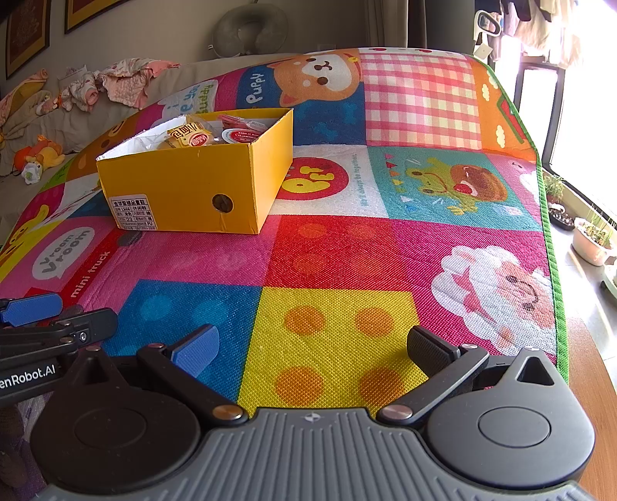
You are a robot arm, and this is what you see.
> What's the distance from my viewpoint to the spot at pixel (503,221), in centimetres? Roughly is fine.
Approximately 27 cm.
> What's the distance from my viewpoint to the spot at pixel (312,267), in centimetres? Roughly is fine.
Approximately 21 cm.
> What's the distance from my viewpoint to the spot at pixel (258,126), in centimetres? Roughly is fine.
Approximately 30 cm.
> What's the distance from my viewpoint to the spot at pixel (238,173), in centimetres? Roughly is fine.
Approximately 20 cm.
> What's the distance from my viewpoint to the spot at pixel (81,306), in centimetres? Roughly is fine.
Approximately 16 cm.
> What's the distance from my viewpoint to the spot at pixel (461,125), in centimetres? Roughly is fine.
Approximately 38 cm.
